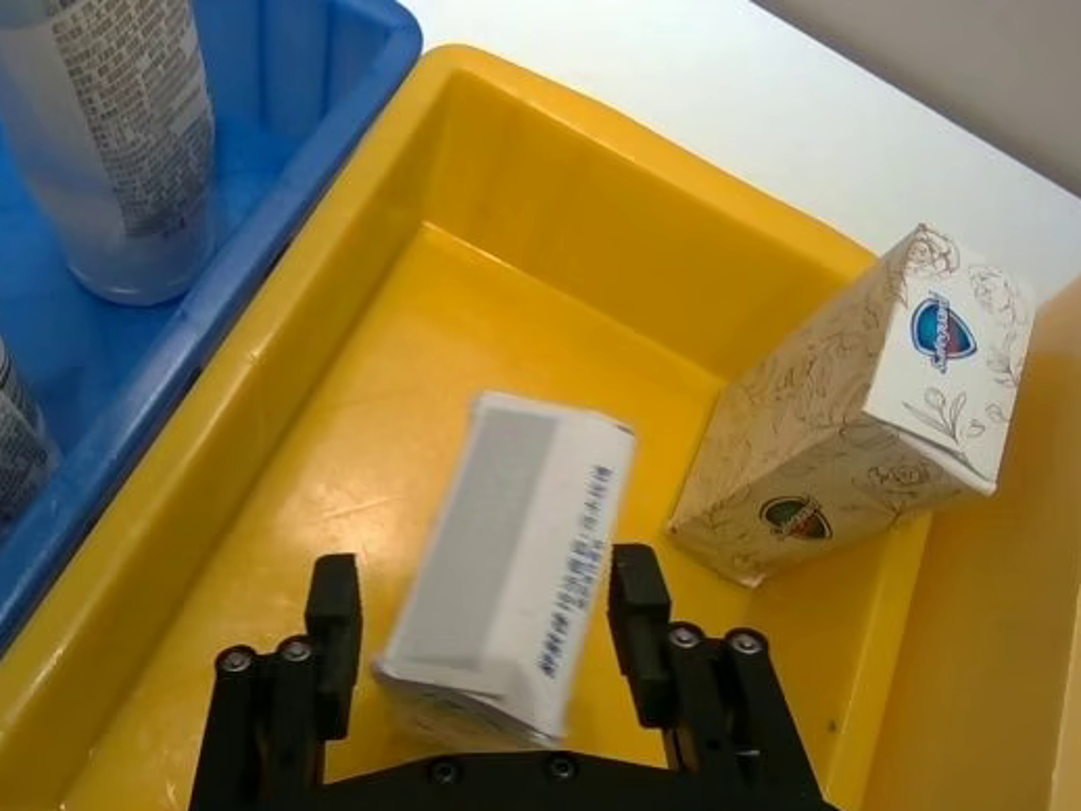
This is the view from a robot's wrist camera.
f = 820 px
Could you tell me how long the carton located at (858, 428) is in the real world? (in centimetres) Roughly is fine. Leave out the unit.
11
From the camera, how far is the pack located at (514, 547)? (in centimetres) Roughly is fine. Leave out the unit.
16
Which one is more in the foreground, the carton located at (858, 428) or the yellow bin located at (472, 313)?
carton
